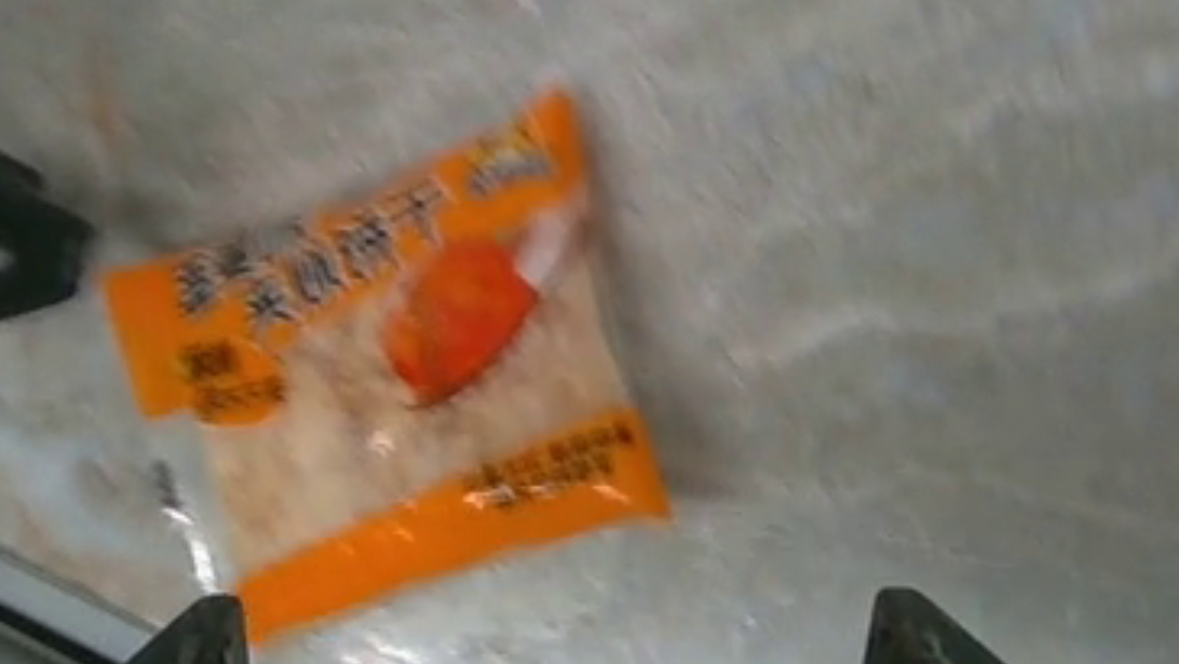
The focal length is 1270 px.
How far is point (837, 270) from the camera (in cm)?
20.8
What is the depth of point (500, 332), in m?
0.206
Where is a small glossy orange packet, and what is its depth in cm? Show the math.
Location: (396, 370)
Edges: (343, 209), (452, 572)
Apparent size = √((452 − 343)² + (572 − 209)²) = 379 px
Real size ≈ 6.5 cm
Distance = focal length × real size ÷ apparent size = 1270 × 6.5 ÷ 379 = 21.8 cm
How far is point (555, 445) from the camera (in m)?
0.198
